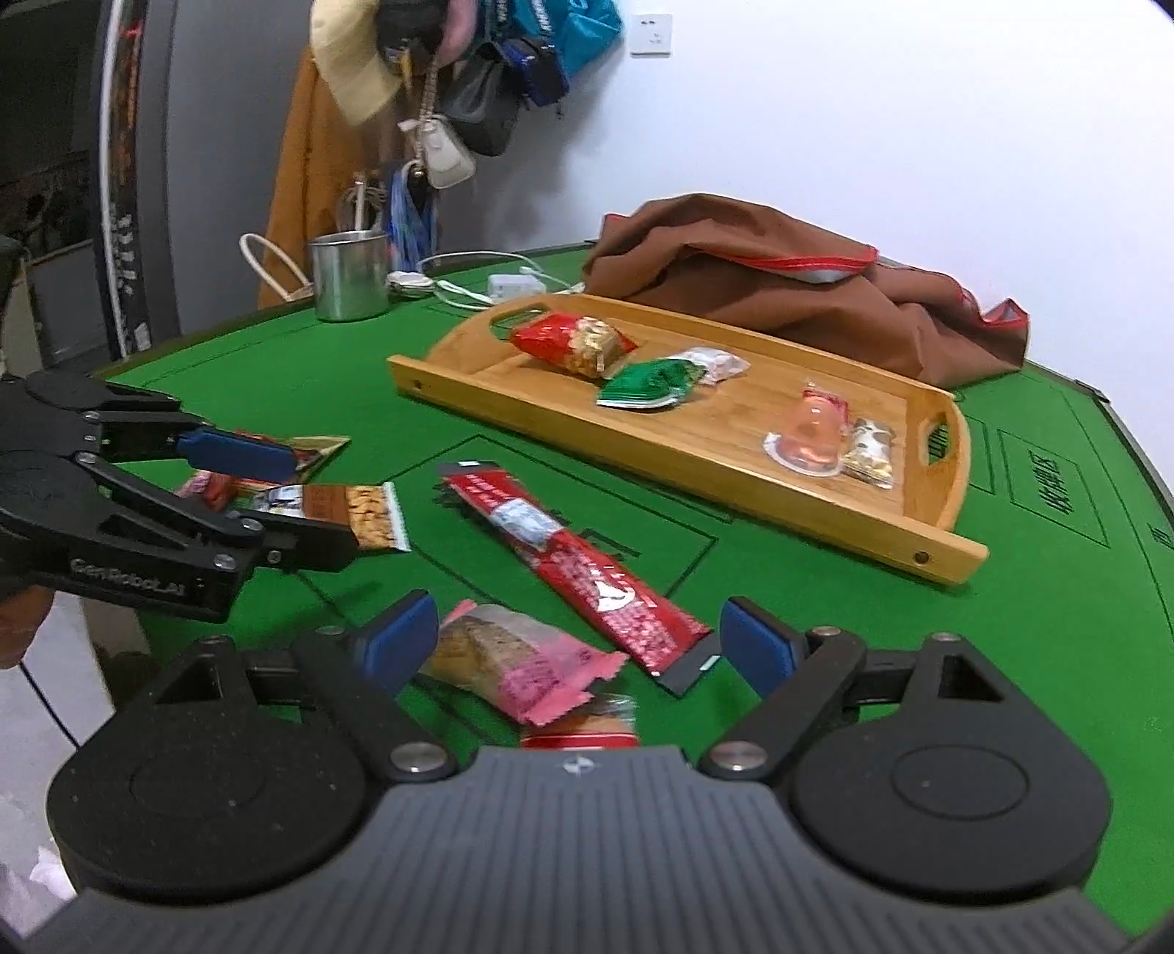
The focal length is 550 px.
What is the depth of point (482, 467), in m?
0.273
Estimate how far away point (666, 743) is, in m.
0.159
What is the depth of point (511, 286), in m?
0.566
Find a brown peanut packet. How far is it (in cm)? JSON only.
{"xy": [373, 514], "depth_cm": 24.1}
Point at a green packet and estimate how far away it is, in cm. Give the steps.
Pixel: (646, 385)
Edges: (599, 393), (702, 377)
Span in pixels = √((702 − 599)² + (393 − 377)²) = 104 px
True span ≈ 7.0 cm
Depth = focal length × true span / span in pixels = 550 × 7.0 / 104 = 37.0 cm
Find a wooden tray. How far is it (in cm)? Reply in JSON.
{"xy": [731, 425], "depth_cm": 33.7}
